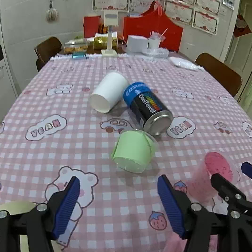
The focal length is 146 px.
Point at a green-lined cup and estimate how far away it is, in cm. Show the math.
Position in the image: (133, 149)
Edges: (116, 142), (152, 158)
Apparent size = √((152 - 116)² + (158 - 142)²) = 39 px
True size ≈ 5.7 cm
Distance = focal length × true size / apparent size = 146 × 5.7 / 39 = 21.3 cm
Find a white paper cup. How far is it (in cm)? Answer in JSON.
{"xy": [108, 95], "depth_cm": 29.2}
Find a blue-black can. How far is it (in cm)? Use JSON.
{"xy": [147, 107], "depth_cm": 25.4}
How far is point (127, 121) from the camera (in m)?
0.313
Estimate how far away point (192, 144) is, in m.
0.283
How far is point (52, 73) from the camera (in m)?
0.461
